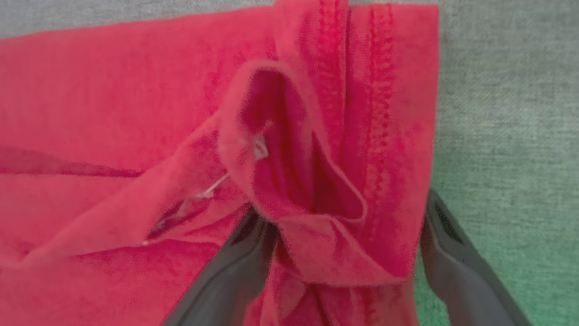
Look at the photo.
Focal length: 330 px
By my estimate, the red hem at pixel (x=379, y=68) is 7.8 cm from the camera.
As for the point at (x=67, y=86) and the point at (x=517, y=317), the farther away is the point at (x=67, y=86).
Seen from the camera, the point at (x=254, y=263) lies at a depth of 8.1 cm.
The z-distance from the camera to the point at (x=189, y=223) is 10.7 cm.
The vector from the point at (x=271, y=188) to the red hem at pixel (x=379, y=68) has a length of 4.1 cm.
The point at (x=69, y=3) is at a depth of 14.5 cm.
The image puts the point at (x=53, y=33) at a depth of 13.7 cm.
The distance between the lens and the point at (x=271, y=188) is 8.6 cm.
